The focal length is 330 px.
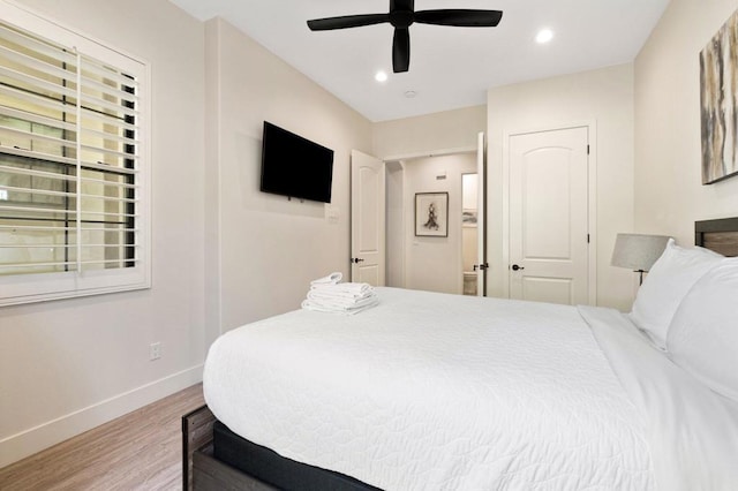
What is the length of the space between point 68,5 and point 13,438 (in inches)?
93.0

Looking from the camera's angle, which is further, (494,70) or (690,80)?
(494,70)

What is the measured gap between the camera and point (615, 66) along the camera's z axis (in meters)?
3.06

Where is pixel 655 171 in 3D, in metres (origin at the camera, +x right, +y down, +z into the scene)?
(2.19, -0.57, 2.51)

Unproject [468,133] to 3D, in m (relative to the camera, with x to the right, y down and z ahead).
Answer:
(1.23, -1.39, 4.05)

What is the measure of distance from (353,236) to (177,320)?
2.18 meters

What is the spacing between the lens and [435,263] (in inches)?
208

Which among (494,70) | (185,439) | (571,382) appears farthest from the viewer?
(494,70)

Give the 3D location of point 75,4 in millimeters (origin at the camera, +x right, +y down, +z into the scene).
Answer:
(-1698, -1398, 1898)

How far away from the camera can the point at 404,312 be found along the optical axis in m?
1.81

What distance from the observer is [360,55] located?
9.78ft

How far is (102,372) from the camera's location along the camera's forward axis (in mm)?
2014

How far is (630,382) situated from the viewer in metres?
0.90

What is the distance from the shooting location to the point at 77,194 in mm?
1877

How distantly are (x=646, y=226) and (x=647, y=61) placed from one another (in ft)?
4.37

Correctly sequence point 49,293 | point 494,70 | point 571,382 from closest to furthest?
point 571,382, point 49,293, point 494,70

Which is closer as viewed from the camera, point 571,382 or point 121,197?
point 571,382

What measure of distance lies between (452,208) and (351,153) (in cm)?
200

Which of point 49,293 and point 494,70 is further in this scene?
point 494,70

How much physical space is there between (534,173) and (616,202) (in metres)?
0.76

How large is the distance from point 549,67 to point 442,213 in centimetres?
252

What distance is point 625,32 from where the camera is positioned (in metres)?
2.60

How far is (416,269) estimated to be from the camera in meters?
5.41
